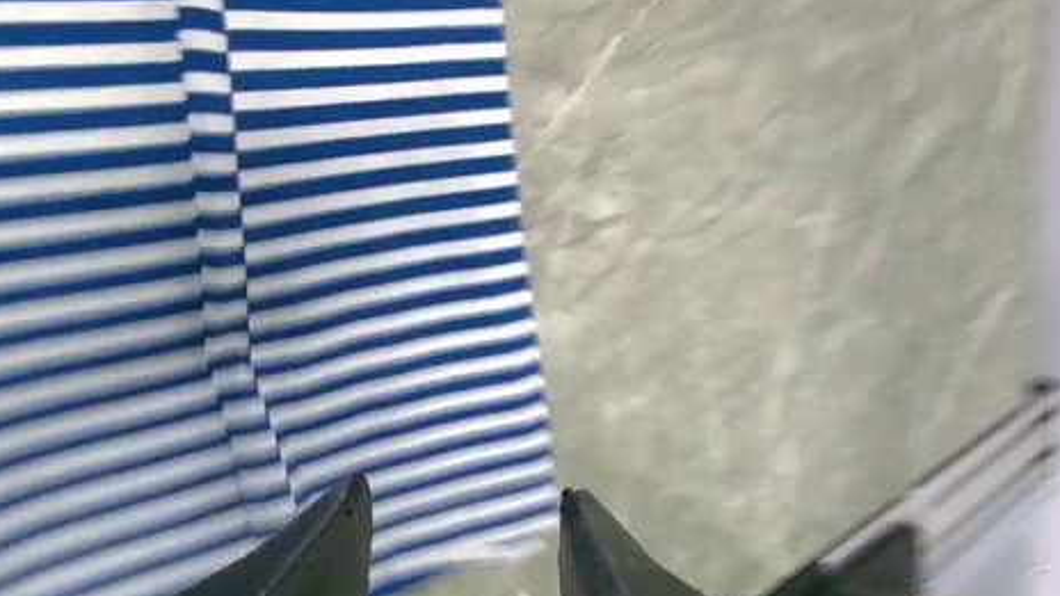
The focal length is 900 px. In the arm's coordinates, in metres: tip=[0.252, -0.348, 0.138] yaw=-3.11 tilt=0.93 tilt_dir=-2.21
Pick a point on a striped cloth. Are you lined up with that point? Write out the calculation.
Striped cloth: pixel (149, 117)
Spot straight below the gripper: (189, 389)
Error right in the image ≈ -0.007 m
Error up in the image ≈ 0.071 m
Image right, in the arm's axes = (cos(yaw), sin(yaw)) = (cos(-3.11), sin(-3.11)) = (-1.000, -0.032)
Image up, in the arm's axes = (-sin(yaw), cos(yaw)) = (0.032, -1.000)
Move = error right · image right + error up · image up = -0.007 · (-1.000, -0.032) + 0.071 · (0.032, -1.000) = (0.009, -0.071) m
New position = tip + move = (0.252, -0.348) + (0.009, -0.071) = (0.261, -0.419) m
Distance to move = √(0.009² + (-0.071)²) = 0.072 m
Lined up (within 0.02 m)? 0.072 ≥ 0.02, so no
